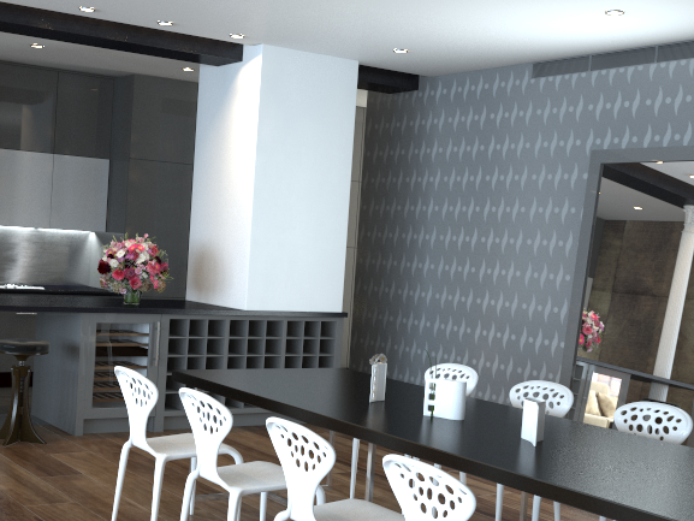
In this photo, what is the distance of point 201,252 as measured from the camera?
349 inches

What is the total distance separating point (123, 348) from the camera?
7699mm

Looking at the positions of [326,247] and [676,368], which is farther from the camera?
[326,247]

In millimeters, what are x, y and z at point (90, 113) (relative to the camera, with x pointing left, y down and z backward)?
(2486, -1428, -10222)

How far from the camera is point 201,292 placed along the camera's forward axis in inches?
348

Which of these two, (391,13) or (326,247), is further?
(326,247)

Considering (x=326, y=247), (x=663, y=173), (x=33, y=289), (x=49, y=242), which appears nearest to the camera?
(x=663, y=173)

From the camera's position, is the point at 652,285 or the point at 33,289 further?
the point at 33,289

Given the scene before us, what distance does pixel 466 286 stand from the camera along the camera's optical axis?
896 centimetres

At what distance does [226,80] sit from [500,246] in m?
2.58

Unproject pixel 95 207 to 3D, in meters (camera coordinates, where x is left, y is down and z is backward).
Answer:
(2.46, -0.52, -10.30)

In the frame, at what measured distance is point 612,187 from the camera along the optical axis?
25.5ft

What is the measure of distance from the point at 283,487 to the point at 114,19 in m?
4.25

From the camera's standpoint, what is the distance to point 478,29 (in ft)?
24.1

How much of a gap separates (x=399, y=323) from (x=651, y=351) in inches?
109

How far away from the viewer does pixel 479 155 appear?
29.2 ft

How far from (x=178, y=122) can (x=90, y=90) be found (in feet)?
2.95

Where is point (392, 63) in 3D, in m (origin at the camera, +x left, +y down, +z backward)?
(-0.37, -1.61, -8.82)

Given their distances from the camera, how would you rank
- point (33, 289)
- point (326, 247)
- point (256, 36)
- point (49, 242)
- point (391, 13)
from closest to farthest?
point (391, 13) → point (256, 36) → point (326, 247) → point (33, 289) → point (49, 242)

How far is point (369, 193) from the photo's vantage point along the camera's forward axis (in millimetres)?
10040

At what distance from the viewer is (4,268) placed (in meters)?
10.1

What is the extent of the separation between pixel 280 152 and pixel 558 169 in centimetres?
211

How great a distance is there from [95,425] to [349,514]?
3.95 m
